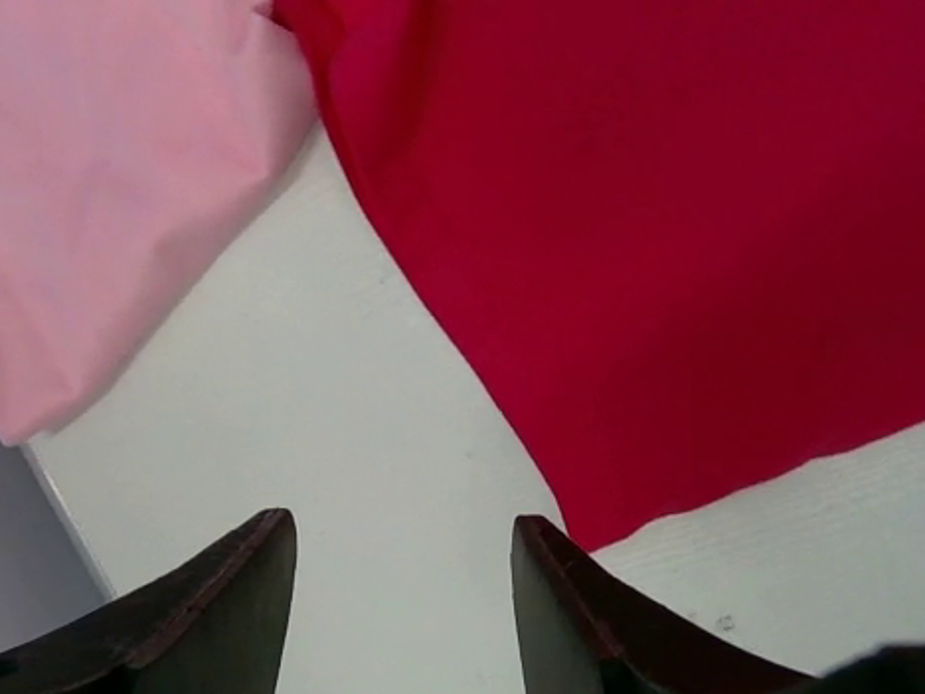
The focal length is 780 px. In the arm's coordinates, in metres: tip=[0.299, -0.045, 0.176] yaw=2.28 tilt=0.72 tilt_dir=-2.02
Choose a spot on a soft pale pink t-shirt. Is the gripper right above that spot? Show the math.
Soft pale pink t-shirt: pixel (46, 131)
Spot straight below the gripper: (556, 393)
Error right in the image ≈ -0.224 m
Error up in the image ≈ 0.104 m
Image right, in the arm's axes = (cos(yaw), sin(yaw)) = (cos(2.28), sin(2.28)) = (-0.651, 0.759)
Image up, in the arm's axes = (-sin(yaw), cos(yaw)) = (-0.759, -0.651)
Move = error right × image right + error up × image up = -0.224 × (-0.651, 0.759) + 0.104 × (-0.759, -0.651) = (0.067, -0.238) m
Goal = tip + move = (0.299, -0.045) + (0.067, -0.238) = (0.366, -0.283) m
Distance to move = √(0.067² + (-0.238)²) = 0.247 m
Lined up (within 0.02 m)? 0.247 ≥ 0.02, so no
